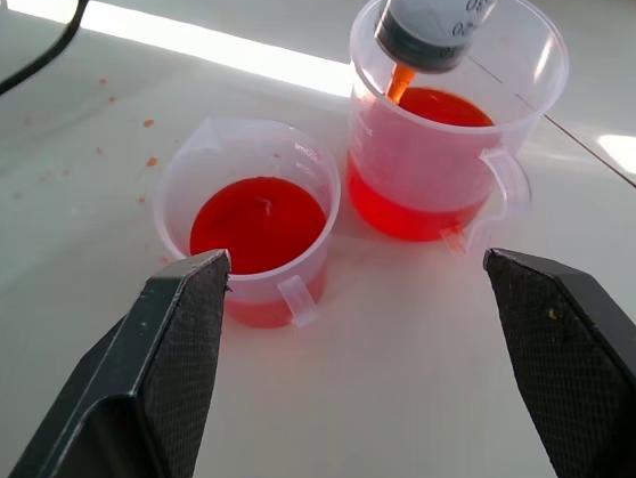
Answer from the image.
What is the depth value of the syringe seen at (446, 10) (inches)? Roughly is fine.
6 in
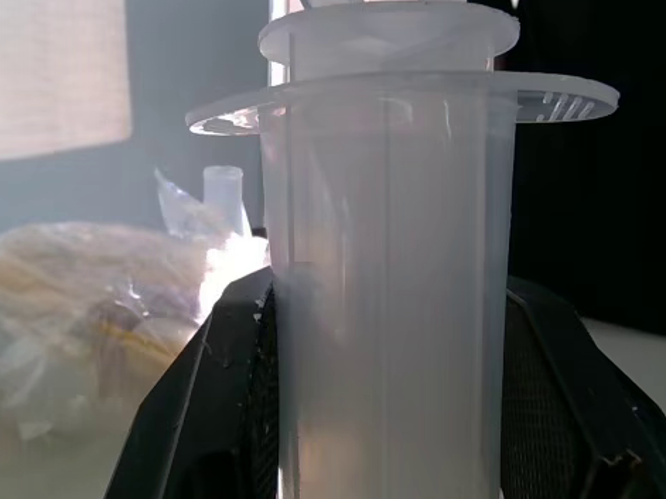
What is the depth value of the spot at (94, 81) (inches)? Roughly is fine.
27 in
